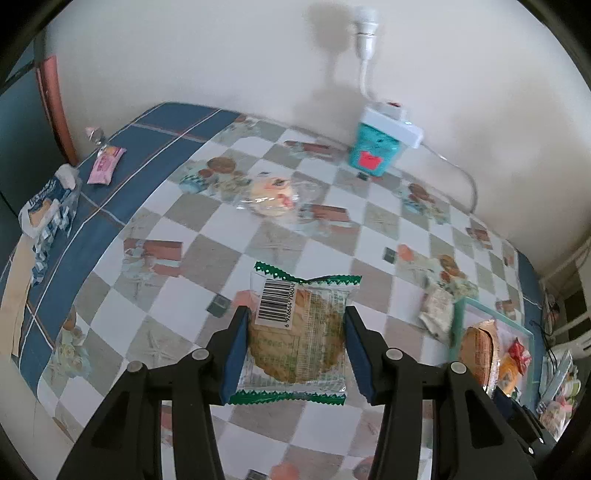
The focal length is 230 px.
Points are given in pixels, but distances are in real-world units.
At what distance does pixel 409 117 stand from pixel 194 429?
506mm

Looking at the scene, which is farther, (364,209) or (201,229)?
(364,209)

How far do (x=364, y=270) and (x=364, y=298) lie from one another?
0.135 ft

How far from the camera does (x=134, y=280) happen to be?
228 mm

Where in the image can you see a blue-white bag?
[48, 210]

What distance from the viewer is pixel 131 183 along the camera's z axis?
30.1 cm

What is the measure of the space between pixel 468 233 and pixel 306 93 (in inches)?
18.27

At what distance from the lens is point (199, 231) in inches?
11.05

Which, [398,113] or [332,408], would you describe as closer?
[332,408]

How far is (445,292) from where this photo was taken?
28.3 centimetres

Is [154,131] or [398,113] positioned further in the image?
[154,131]

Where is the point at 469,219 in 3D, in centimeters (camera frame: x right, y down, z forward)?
(41.2, -8.1, 41.5)

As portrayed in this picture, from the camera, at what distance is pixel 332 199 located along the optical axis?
0.35m

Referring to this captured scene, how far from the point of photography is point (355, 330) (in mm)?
93

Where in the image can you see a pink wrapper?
[105, 168]

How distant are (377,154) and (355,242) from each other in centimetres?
18.5

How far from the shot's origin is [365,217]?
0.35 meters

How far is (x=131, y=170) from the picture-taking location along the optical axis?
31.5 cm

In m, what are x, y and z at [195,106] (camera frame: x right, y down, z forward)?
(-0.257, -0.385, 0.460)
